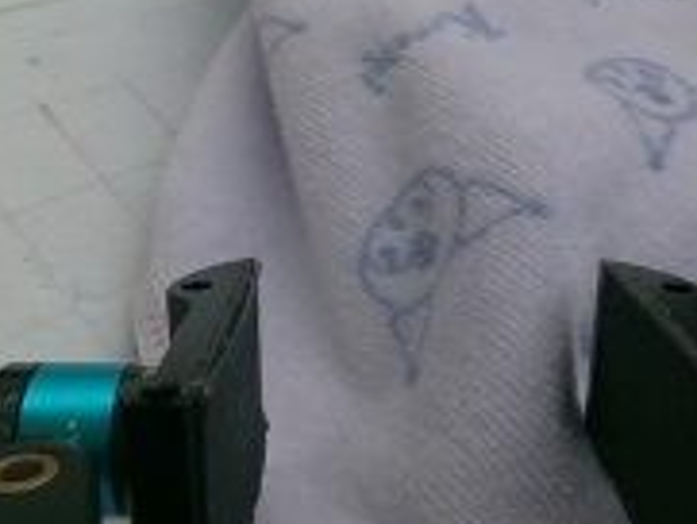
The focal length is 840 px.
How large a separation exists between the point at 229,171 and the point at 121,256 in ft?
0.086

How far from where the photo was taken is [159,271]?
0.140 metres

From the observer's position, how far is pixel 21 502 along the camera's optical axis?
6.3 cm

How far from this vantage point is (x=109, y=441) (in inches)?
3.01

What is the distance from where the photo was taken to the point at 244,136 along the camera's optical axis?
0.542 feet

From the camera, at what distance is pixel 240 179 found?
0.158 metres

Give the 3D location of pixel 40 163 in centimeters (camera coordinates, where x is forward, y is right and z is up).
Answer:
(16.0, -5.9, 1.9)

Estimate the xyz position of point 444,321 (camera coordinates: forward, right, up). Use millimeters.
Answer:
(106, 12, -8)

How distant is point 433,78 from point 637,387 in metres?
0.062

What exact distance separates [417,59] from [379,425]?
6.2 centimetres

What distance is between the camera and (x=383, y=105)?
13.3 cm

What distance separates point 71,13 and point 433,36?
9.7 centimetres

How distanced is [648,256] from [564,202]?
0.051ft

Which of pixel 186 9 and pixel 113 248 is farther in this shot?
pixel 186 9

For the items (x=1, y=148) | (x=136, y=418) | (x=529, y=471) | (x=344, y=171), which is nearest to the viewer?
(x=136, y=418)

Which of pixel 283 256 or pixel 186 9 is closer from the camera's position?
pixel 283 256

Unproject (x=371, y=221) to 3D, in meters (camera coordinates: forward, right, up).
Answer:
(0.123, 0.003, 0.006)

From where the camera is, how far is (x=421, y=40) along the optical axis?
0.138 m

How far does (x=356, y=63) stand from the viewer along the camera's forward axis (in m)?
0.142

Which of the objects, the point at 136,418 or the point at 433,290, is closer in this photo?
the point at 136,418

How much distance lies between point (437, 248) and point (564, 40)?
5.9 centimetres

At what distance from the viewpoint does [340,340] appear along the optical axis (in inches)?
4.69

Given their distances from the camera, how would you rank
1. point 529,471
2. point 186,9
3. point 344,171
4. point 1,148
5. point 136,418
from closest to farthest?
point 136,418 < point 529,471 < point 344,171 < point 1,148 < point 186,9
